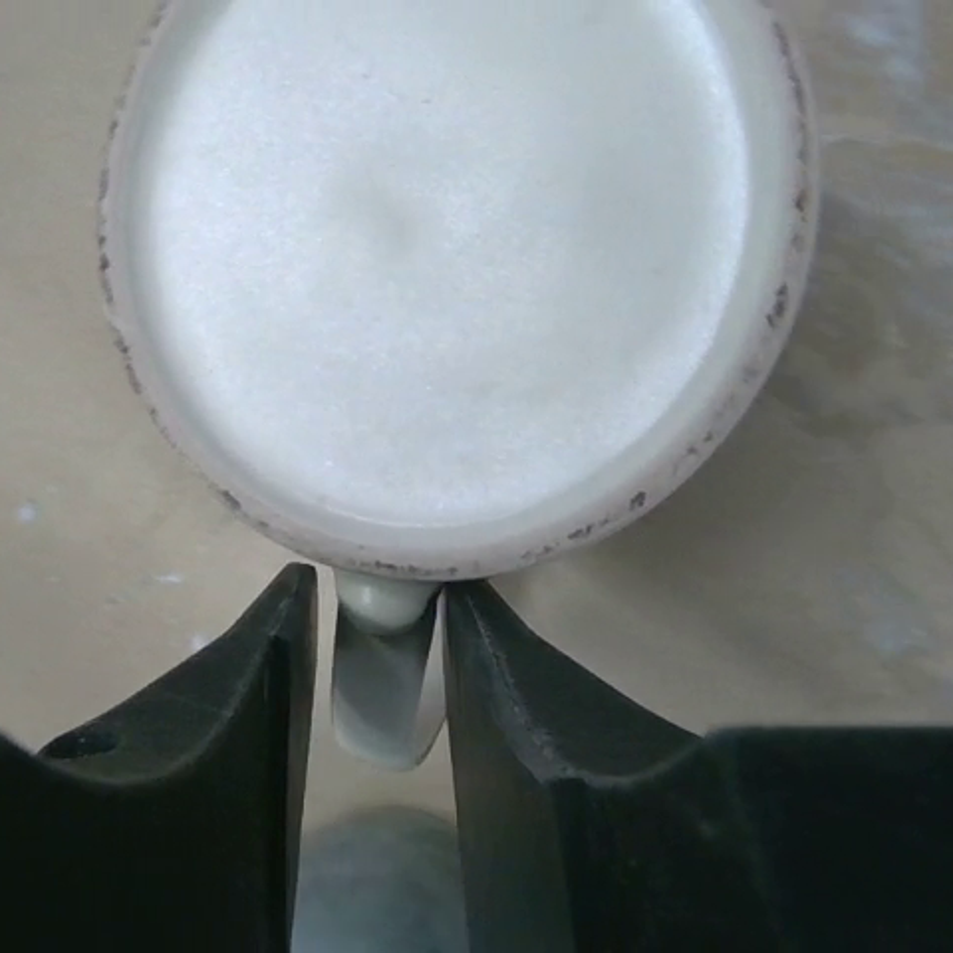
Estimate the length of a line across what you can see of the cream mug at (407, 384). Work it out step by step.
Physical size ≈ 8.6 cm
Edge pixels: (134, 384), (761, 384)
Size in the image = 761 - 134 = 627 px
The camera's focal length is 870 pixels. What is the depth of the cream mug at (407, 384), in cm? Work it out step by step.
Distance from the camera = focal length * physical size / size in the image = 870 * 8.6 / 627 = 11.9 cm
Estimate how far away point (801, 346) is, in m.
0.20
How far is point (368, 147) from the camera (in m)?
0.11
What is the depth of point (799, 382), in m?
0.20
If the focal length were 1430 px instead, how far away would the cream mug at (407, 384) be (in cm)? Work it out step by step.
Distance from the camera = focal length * physical size / size in the image = 1430 * 8.6 / 627 = 19.6 cm
